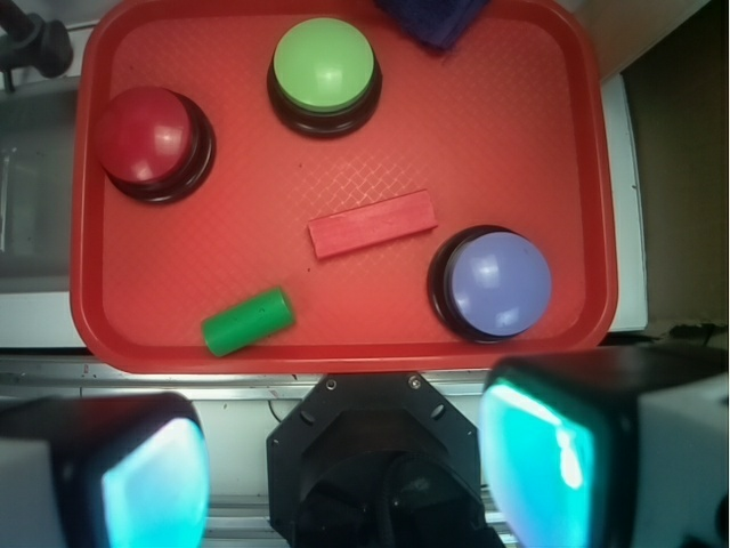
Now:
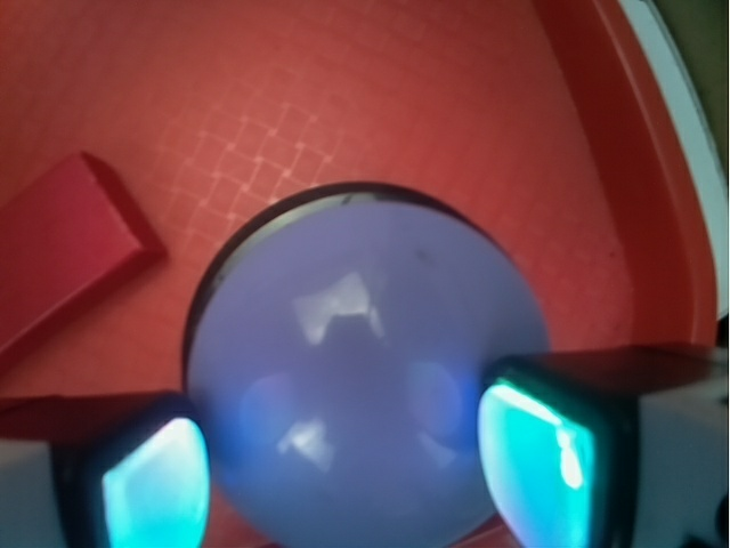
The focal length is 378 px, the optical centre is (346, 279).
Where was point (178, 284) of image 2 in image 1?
[432, 240]
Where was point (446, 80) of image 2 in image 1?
[540, 203]
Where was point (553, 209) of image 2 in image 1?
[564, 259]
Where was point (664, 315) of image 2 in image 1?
[594, 309]
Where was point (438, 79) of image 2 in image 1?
[538, 201]
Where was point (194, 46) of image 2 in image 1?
[460, 163]
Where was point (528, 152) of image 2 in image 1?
[561, 236]
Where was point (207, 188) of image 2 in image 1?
[451, 213]
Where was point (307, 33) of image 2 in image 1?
[498, 172]
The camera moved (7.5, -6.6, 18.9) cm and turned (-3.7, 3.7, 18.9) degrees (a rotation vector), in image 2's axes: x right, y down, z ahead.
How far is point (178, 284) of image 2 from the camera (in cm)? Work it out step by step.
Match in image 1: (432, 240)
Lens distortion: small
Corrected for the turn = (432, 240) rotated by (3.7, -3.7, -18.9) degrees = (387, 194)
Parallax in x = 387 - 178 = 209 px
Pixels from centre = 387 - 346 = 41 px
Depth = (focal length × move right - pixels from centre × move ahead) / parallax = (378 × 7.5 - 41 × 18.9) / 209 = (2835 - 774.9) / 209 = 2060.1 / 209 = 9.9 cm
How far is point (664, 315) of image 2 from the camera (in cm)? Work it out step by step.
Match in image 1: (594, 309)
Lens distortion: too large to triangulate
Estimated depth ≈ 10.1 cm
